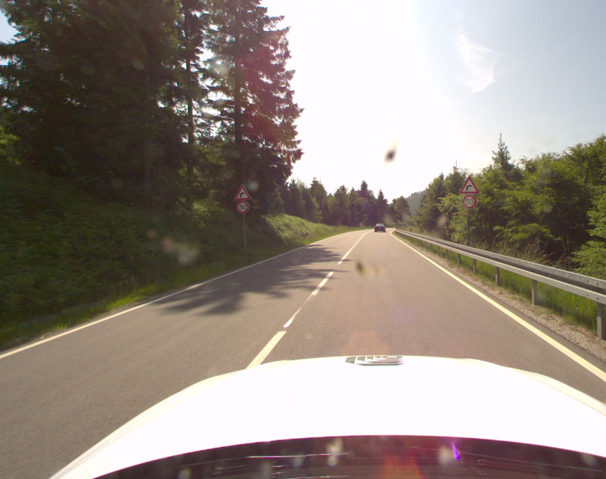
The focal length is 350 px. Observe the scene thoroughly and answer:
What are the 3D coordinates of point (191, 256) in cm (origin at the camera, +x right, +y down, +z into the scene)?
(-357, 56, 1285)

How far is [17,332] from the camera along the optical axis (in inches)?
266

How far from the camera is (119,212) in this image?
15.4 meters

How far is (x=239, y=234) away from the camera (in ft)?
74.0

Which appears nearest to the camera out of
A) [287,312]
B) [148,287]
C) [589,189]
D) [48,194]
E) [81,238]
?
[287,312]

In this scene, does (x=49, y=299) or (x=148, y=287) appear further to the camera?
(x=148, y=287)

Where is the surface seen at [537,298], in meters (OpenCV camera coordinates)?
(4.60, 1.15, 6.14)

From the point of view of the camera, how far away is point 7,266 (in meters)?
9.69

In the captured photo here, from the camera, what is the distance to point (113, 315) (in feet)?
24.5

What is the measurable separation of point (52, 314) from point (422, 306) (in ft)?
22.5

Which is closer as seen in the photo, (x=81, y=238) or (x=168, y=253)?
(x=81, y=238)

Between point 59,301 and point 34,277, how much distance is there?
772 millimetres

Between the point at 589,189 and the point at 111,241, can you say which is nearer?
the point at 111,241

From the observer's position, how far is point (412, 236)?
28409 mm

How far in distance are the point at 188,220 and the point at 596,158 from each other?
75.7 feet

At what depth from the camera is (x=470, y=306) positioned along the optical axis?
590cm

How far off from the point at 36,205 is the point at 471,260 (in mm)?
16146

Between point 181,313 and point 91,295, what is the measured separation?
4.56 m

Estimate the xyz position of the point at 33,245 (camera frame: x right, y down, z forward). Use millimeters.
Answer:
(-6804, 104, 10678)

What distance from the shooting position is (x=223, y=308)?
701 cm

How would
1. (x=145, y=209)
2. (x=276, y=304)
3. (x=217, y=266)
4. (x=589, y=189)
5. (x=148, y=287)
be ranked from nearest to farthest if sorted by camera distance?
(x=276, y=304), (x=148, y=287), (x=217, y=266), (x=145, y=209), (x=589, y=189)

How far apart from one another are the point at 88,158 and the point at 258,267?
11.1m

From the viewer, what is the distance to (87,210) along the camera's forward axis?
1413 centimetres
